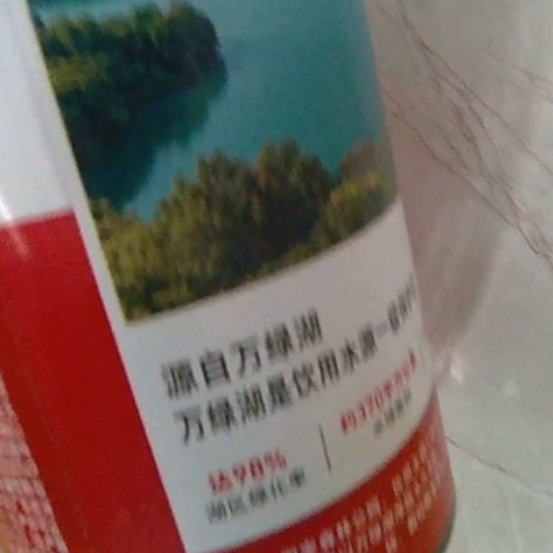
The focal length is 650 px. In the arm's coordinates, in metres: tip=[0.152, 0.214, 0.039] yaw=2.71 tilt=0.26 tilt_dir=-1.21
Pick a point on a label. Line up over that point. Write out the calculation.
Label: pixel (83, 55)
Spot straight below the gripper: (304, 373)
Error right in the image ≈ -0.008 m
Error up in the image ≈ 0.059 m
Image right, in the arm's axes = (cos(yaw), sin(yaw)) = (cos(2.71), sin(2.71)) = (-0.908, 0.418)
Image up, in the arm's axes = (-sin(yaw), cos(yaw)) = (-0.418, -0.908)
Move = error right * image right + error up * image up = -0.008 * (-0.908, 0.418) + 0.059 * (-0.418, -0.908) = (-0.017, -0.057) m
Target = tip + move = (0.152, 0.214) + (-0.017, -0.057) = (0.135, 0.157) m
Distance to move = sqrt((-0.017)^2 + (-0.057)^2) = 0.059 m
Already lined up (within 0.02 m)? 0.059 >= 0.02, so no
